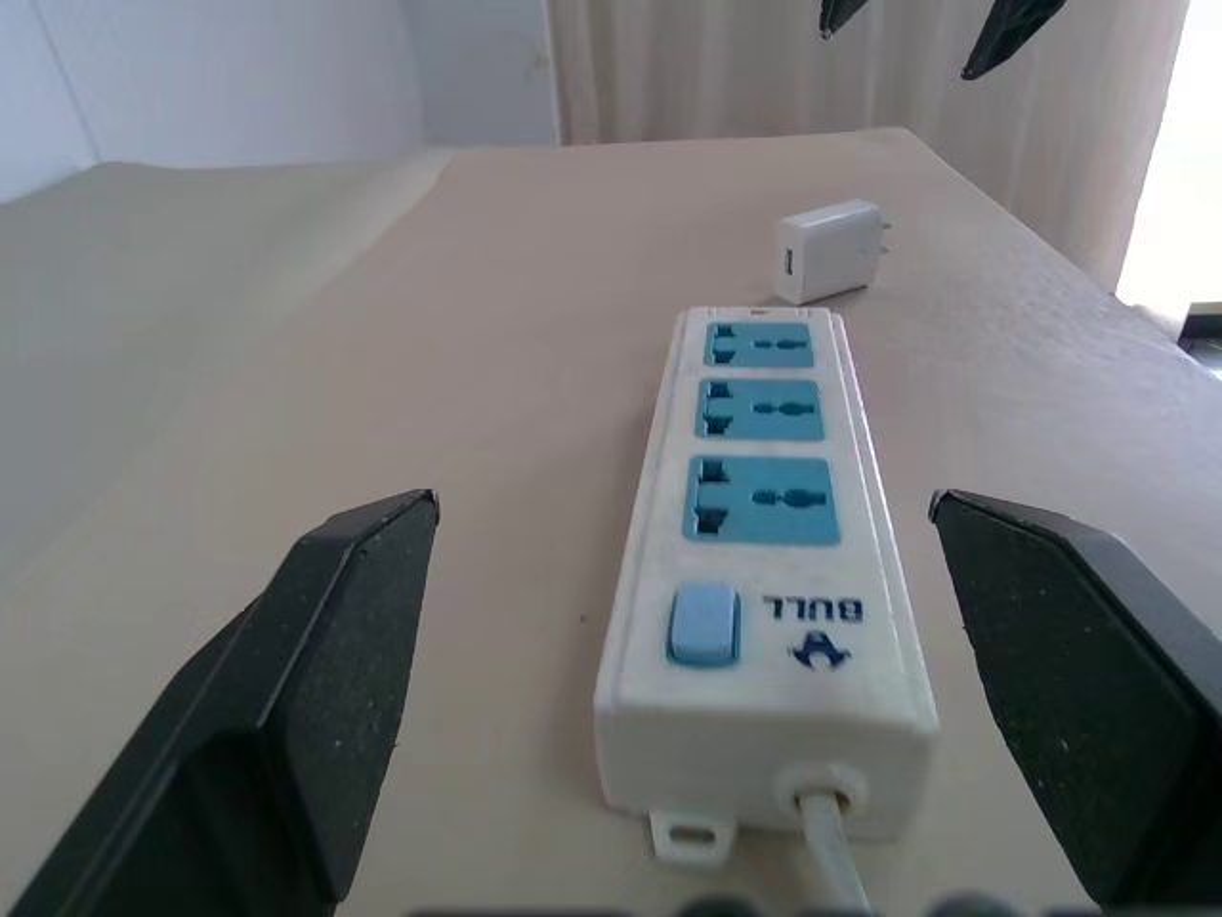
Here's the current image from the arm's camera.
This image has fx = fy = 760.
From the image, the width of the strip is estimated at 5 cm.
